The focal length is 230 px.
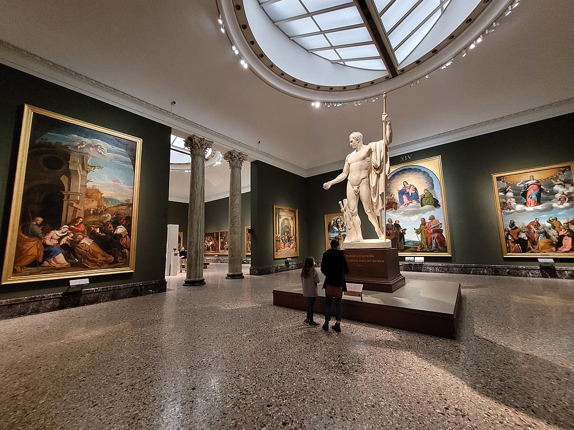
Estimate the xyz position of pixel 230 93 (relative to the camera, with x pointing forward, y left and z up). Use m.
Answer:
(8.12, 2.02, 4.36)

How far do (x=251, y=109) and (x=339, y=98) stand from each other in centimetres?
355

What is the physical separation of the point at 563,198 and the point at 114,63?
567 inches

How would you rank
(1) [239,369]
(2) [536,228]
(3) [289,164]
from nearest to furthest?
(1) [239,369]
(2) [536,228]
(3) [289,164]

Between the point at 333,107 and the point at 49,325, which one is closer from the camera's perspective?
the point at 49,325

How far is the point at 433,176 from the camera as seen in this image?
10102mm

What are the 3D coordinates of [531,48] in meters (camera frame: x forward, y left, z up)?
(6.57, -7.07, 4.81)

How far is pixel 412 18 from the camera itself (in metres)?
7.09

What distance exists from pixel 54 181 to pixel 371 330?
748 centimetres

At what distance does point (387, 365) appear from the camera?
2395mm

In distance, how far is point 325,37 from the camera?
26.0ft

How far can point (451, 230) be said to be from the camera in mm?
9492

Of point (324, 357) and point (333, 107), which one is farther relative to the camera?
point (333, 107)

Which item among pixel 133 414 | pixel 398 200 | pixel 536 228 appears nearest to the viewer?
pixel 133 414

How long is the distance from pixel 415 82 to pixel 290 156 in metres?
6.63

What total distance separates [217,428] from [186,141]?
8.87 metres

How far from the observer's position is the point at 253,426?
160 centimetres

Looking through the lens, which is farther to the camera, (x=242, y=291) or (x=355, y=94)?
(x=355, y=94)

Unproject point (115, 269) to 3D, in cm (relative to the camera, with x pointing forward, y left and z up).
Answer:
(610, 460, -147)

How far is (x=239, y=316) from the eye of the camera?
4203 millimetres

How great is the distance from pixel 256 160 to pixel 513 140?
10.4 m

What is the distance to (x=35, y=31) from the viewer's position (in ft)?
16.6

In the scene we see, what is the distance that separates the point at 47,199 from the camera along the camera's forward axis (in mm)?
5242
